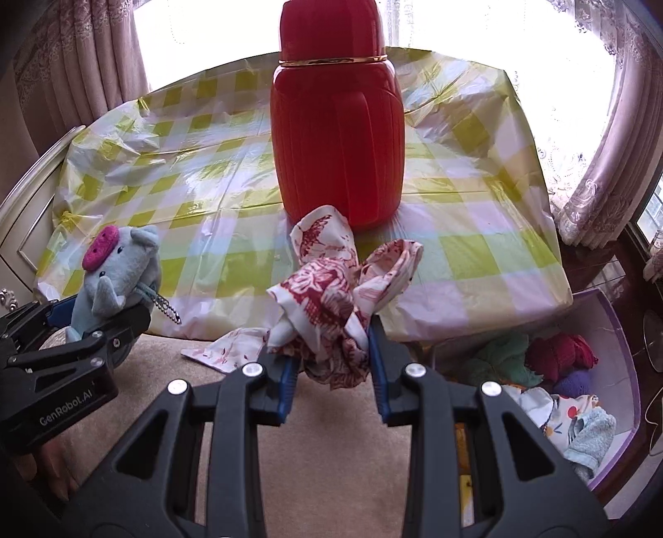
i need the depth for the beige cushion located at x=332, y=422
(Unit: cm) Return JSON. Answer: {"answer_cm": 13.0}
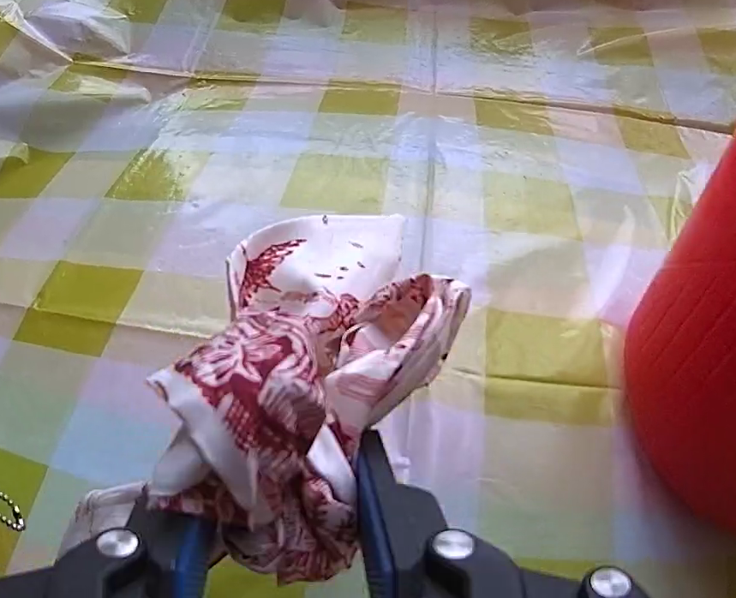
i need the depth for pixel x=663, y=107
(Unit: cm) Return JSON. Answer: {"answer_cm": 36.4}
